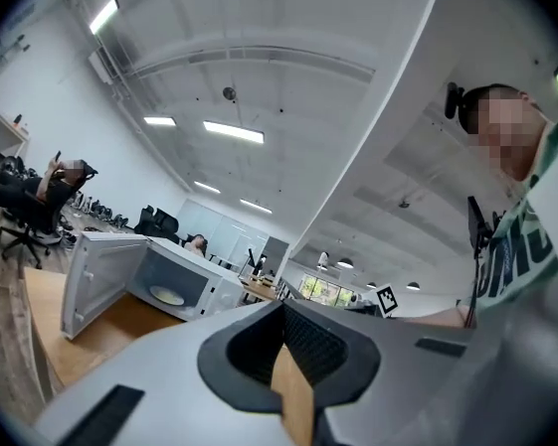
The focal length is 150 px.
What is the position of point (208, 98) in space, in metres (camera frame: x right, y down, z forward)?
(-1.569, -2.781, 2.637)

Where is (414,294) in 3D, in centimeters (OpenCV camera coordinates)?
(575.3, 302.1, 472.8)

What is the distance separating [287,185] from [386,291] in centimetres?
478.9

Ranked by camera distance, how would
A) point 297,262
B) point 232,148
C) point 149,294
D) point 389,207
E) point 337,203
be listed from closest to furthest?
point 149,294 < point 337,203 < point 389,207 < point 232,148 < point 297,262

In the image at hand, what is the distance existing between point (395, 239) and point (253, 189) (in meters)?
5.76

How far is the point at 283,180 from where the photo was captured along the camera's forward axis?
4660mm

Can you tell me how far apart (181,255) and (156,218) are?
3.971 ft

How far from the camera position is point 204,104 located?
2.84m

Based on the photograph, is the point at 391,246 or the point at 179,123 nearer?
the point at 179,123

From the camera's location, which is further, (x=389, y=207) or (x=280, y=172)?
(x=280, y=172)

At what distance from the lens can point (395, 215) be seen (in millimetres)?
3626

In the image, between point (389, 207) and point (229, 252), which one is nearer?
point (389, 207)

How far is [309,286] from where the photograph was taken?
672.1 centimetres

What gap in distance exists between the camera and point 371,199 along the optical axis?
356.7 cm

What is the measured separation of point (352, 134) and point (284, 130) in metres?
1.37

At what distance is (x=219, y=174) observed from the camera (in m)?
5.96

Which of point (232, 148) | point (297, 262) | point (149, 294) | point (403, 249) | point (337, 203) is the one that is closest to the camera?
point (149, 294)

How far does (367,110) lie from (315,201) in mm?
3318

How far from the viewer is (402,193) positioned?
288.3 cm

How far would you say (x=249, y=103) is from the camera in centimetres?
253.6

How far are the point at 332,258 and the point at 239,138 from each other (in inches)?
256.04

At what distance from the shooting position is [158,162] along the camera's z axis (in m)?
4.46

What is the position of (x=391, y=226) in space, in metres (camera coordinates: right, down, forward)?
(3.597, 0.112, 4.176)
